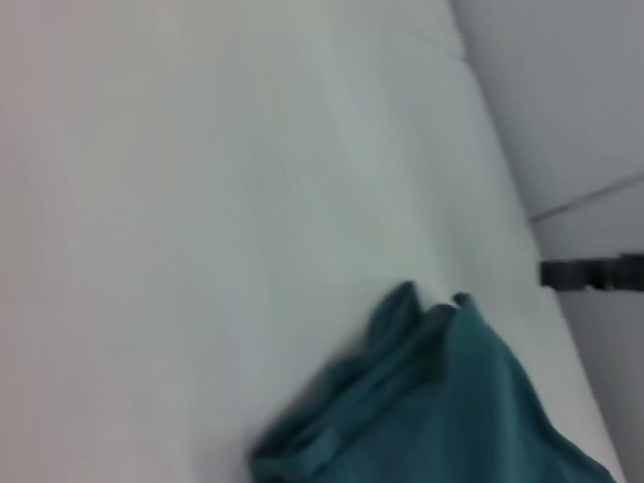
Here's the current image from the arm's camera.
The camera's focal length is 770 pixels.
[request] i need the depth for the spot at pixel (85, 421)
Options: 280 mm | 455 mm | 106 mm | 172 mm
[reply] 280 mm
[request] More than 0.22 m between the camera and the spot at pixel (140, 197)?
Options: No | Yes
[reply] Yes
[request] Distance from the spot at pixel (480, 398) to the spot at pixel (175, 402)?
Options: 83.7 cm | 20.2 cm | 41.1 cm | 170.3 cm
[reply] 20.2 cm
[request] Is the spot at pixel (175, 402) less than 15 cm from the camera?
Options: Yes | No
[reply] No
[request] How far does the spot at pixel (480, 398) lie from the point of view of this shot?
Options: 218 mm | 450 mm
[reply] 450 mm
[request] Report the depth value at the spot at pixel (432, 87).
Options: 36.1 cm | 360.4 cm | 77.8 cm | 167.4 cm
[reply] 77.8 cm
